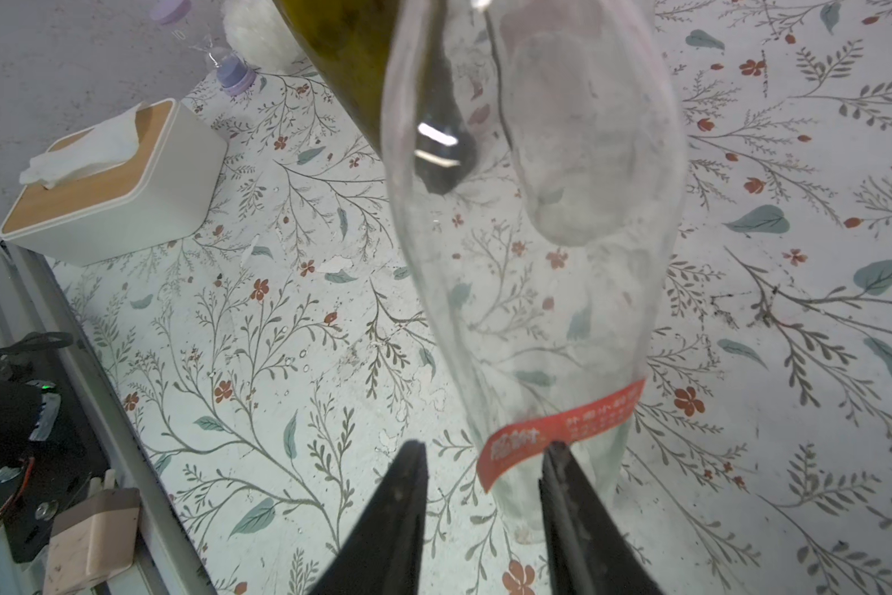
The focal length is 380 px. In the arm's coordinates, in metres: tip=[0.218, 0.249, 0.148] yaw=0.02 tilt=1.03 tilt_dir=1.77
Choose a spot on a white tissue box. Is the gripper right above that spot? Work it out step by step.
White tissue box: at (132, 207)
Where the gripper would land: (559, 481)
Gap right in the image ≈ -0.358 m
Gap up in the image ≈ 0.200 m
Image right, in the arm's axes = (cos(yaw), sin(yaw)) = (cos(0.02), sin(0.02)) = (1.000, 0.020)
Image up, in the arm's axes = (-sin(yaw), cos(yaw)) = (-0.020, 1.000)
Move = gap right · image right + gap up · image up = -0.358 · (1.000, 0.020) + 0.200 · (-0.020, 1.000) = (-0.362, 0.193) m
Goal = tip + move = (0.218, 0.249) + (-0.362, 0.193) = (-0.144, 0.442) m
Distance to move = √((-0.362)² + 0.193²) = 0.410 m
Lined up (within 0.02 m)? 0.410 ≥ 0.02, so no
